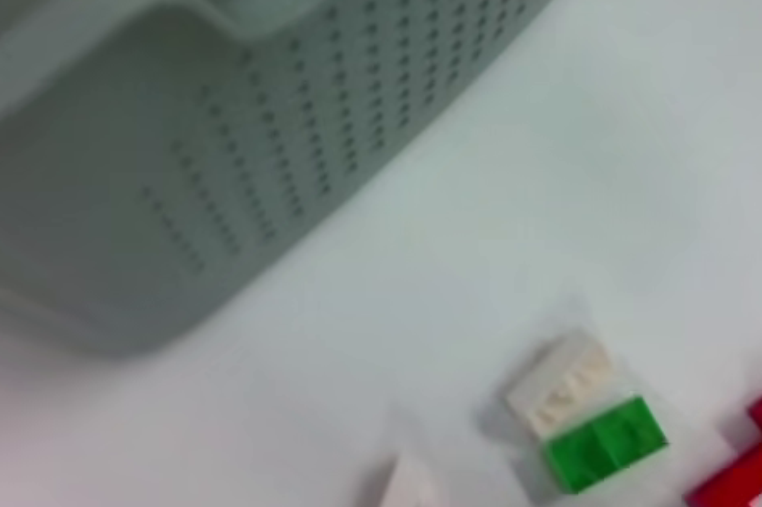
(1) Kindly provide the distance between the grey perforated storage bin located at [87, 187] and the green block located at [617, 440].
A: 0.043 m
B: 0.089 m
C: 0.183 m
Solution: C
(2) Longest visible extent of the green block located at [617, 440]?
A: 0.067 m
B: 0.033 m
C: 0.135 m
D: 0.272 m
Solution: B
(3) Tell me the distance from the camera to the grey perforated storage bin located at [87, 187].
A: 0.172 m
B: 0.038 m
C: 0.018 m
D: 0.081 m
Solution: A
